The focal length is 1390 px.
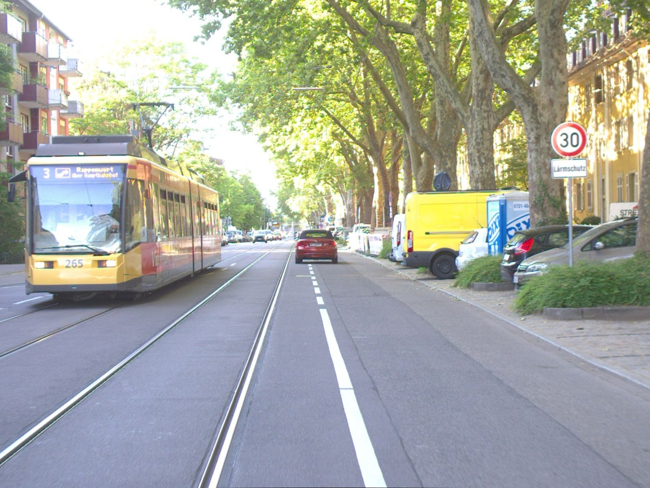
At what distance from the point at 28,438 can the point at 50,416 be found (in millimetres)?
1178

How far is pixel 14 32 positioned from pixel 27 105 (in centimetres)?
767

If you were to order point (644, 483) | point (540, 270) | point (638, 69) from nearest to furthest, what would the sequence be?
point (644, 483) < point (540, 270) < point (638, 69)

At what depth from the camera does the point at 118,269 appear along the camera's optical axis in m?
27.1

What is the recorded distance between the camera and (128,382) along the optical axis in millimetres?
13782

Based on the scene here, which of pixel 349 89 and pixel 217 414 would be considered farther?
pixel 349 89

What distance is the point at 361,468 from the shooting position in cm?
863

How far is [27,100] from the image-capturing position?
79.3 m

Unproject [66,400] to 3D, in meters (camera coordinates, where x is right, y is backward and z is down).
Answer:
(-2.29, -12.35, 1.38)

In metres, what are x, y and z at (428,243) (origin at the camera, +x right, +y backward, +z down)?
(2.95, -39.80, 0.00)

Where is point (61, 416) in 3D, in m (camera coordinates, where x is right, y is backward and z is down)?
(-2.16, -11.43, 1.40)

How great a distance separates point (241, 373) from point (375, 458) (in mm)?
5524

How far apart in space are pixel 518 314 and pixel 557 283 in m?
1.34

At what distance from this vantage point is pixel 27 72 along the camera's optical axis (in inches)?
2737

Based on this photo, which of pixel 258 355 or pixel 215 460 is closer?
pixel 215 460

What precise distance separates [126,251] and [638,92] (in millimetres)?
49594

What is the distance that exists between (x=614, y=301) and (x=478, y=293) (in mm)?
8793

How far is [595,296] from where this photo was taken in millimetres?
22105

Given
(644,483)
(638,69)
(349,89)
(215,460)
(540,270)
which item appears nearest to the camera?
(644,483)

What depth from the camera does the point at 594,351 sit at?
17.5 metres

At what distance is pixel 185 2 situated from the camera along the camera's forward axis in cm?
4339

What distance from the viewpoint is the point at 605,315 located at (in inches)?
858

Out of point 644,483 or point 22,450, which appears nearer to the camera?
point 644,483
